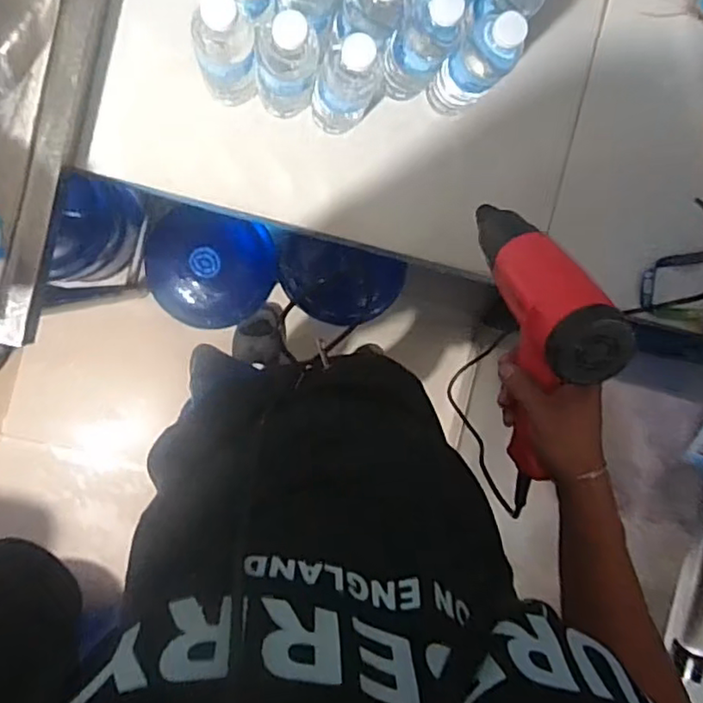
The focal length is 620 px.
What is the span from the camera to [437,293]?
1656 mm

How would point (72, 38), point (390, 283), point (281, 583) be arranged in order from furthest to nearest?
point (390, 283) → point (72, 38) → point (281, 583)

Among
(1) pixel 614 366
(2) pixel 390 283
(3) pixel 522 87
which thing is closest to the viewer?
(1) pixel 614 366

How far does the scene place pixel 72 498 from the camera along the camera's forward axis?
1614mm

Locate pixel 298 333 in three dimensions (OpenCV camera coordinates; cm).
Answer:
(-14.2, -4.9, 165.8)

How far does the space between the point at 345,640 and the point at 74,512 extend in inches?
59.70

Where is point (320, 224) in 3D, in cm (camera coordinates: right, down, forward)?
(-3.9, -16.2, 77.8)

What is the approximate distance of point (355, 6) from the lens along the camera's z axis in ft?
2.016

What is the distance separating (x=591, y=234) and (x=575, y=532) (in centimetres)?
42.7

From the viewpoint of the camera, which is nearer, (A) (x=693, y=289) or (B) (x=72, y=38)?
(B) (x=72, y=38)

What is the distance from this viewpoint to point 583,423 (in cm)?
55.1

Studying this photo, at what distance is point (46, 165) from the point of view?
0.670 m

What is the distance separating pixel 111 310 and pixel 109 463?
40.9cm

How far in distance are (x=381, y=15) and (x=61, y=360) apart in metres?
1.288

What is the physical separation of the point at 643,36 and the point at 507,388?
1.826 feet

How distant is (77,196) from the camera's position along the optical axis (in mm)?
1144

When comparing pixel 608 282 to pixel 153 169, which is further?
pixel 608 282

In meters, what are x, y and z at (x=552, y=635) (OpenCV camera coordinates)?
(0.104, 0.147, 0.328)

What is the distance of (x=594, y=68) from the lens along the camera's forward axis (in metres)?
0.789

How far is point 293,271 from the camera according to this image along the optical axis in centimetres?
124.3

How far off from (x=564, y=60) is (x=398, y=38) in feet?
0.933

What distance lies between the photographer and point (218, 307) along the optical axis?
1.274 m

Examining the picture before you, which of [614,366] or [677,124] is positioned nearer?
[614,366]
